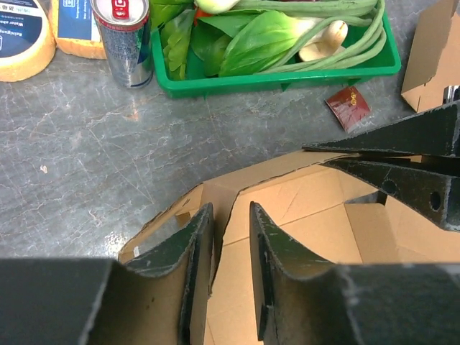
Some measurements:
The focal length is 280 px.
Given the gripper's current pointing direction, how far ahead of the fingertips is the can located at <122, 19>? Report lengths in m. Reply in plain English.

Projected onto the approach axis, the distance from the fingertips to the can located at <122, 19> comes to 0.197 m.

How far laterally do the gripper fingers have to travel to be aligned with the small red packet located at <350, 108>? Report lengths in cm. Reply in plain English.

I need to move sideways to line up with the small red packet located at <350, 108>, and the move is 19.7 cm to the right.

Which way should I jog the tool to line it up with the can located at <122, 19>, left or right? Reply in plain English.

Compared with the jaws, the can located at <122, 19> is off to the left.

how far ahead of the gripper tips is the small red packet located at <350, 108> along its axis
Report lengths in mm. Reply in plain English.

The gripper's remaining advance to be level with the small red packet located at <350, 108> is 301 mm.

